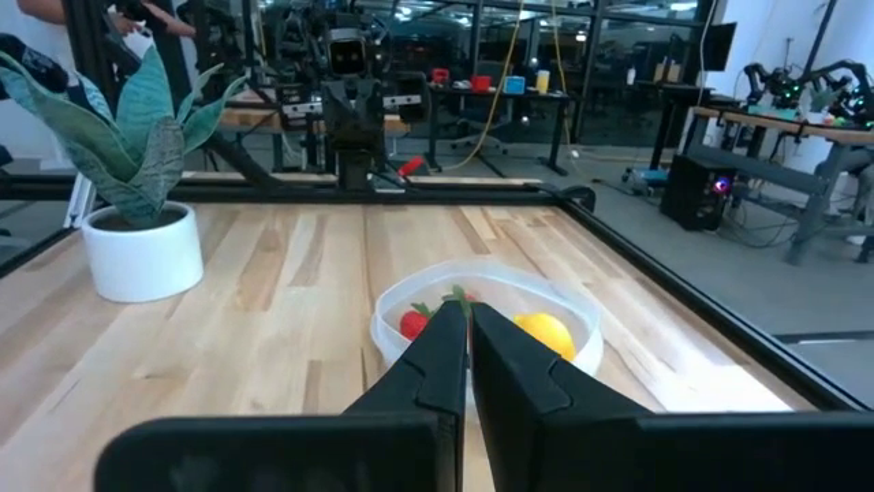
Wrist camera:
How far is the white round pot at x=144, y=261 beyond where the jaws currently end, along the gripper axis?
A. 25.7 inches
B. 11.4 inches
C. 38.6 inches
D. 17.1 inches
B.

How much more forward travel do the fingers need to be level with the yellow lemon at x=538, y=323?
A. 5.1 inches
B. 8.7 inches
B.

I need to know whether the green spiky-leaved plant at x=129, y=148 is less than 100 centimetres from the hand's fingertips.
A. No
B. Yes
B.

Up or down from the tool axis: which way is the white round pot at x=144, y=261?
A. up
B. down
B.

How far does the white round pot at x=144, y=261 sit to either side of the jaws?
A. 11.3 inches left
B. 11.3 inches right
A.

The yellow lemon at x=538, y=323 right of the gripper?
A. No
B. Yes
B.

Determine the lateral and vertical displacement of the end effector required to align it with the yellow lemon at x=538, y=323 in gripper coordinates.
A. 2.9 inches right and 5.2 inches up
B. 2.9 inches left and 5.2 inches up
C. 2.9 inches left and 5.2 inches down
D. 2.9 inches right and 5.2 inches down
D.

